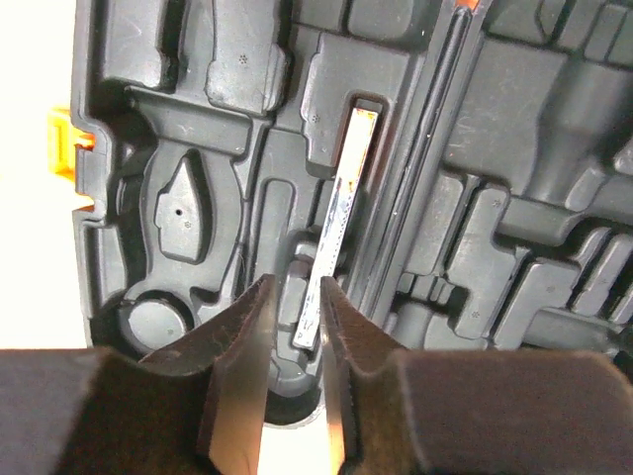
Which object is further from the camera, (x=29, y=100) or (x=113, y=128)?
(x=29, y=100)

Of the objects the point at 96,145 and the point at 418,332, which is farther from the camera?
the point at 418,332

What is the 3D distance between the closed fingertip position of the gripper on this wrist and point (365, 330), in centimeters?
6.1

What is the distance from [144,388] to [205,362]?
2.5cm

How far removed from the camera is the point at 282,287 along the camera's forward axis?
199 millimetres

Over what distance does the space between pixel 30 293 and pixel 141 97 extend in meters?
0.161

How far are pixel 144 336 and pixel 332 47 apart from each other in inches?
7.38

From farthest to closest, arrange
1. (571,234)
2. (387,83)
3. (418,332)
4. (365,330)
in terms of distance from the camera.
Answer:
(418,332)
(571,234)
(387,83)
(365,330)

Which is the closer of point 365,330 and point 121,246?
point 365,330

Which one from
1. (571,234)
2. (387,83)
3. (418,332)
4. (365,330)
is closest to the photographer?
(365,330)

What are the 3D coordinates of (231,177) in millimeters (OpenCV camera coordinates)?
(-41, -29, 194)

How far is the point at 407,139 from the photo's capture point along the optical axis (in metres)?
0.156

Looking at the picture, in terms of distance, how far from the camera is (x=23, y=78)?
19.9 cm

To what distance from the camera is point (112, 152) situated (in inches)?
6.74

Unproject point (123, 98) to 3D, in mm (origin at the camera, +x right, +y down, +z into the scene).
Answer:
(-91, -65, 182)

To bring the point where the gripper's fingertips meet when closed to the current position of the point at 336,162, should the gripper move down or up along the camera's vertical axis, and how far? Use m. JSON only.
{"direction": "up", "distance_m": 0.051}

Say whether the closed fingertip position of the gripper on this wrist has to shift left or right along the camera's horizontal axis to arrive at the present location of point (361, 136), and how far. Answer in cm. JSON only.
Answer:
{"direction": "right", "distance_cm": 2.6}

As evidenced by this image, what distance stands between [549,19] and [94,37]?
7.41 inches

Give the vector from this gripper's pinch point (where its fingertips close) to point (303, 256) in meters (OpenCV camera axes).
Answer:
(0.001, -0.009, 0.045)

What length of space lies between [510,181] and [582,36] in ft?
0.207

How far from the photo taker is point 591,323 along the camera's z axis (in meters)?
0.198

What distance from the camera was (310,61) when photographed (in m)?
0.157

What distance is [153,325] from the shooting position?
0.222 m

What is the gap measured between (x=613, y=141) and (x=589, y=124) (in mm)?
11

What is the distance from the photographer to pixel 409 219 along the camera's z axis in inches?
6.60

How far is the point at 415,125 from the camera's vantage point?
0.154 meters

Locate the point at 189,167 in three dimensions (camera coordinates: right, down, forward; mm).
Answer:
(-60, -32, 185)
